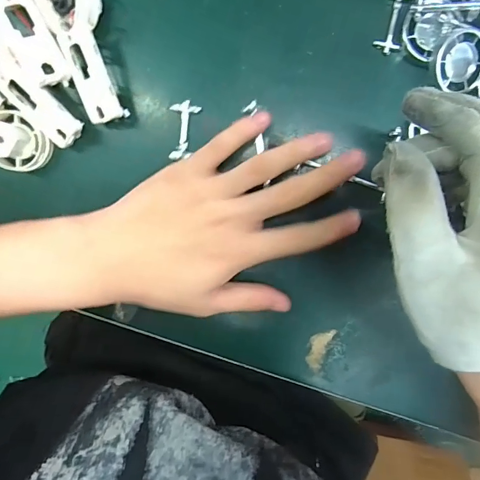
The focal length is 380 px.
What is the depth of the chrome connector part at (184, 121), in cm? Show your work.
Edge pixels: (185, 100), (184, 158)
Physical size ≈ 4.0 cm
Apparent size = √((185 − 184)² + (158 − 100)²) = 58 px
Distance from the camera = focal length × physical size / apparent size = 380 × 4.0 / 58 = 26.2 cm
